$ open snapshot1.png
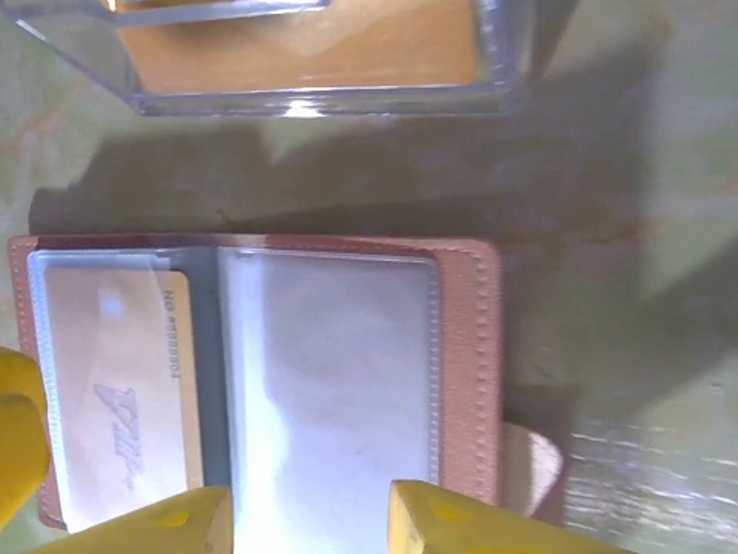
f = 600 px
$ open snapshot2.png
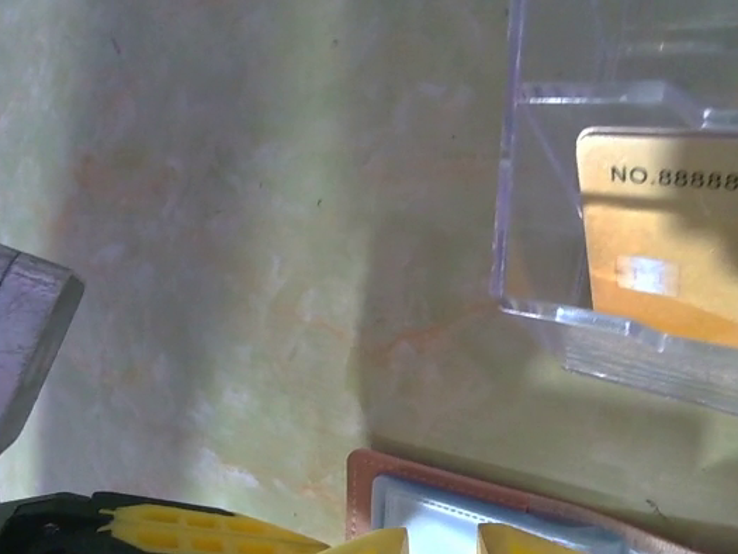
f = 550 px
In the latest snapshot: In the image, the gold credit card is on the right.
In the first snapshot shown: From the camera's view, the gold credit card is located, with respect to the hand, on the left.
